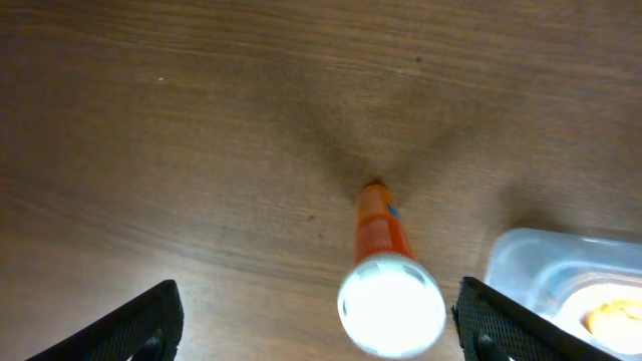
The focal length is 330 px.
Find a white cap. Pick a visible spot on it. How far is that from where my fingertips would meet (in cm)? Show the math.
Where the fingertips would meet: pixel (318, 296), depth ≈ 9.5 cm
White cap: pixel (391, 305), depth ≈ 10.7 cm
Forward = object depth − fingertip depth = 10.7 − 9.5 = 1.2 cm
Right of the fingertips ≈ 2.4 cm
Down from the fingertips ≈ 0.7 cm
Distance = √(forward² + right² + down²) = √(1.2² + 2.4² + 0.7²) = 2.8 cm
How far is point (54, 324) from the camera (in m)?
0.302
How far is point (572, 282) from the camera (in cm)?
23.3
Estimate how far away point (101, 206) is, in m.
0.272
